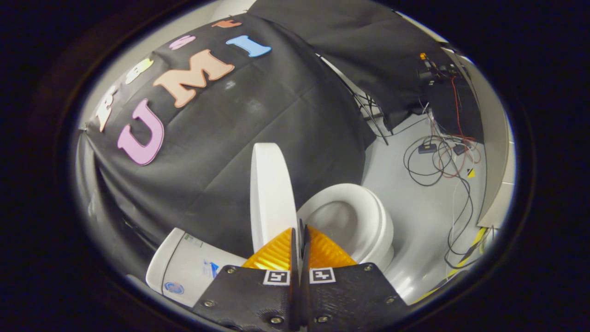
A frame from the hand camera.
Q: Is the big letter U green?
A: No, it's purple.
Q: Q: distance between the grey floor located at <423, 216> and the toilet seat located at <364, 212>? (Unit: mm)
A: 482
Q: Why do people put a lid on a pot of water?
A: A lid traps heat so the water boils faster.
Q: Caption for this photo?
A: A gripper with orange fingers points toward white rounded objects near a black cloth with colourful letters.
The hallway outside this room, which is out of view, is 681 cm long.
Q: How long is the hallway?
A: The hallway is 681 cm long.
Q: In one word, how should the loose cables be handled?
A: Carefully
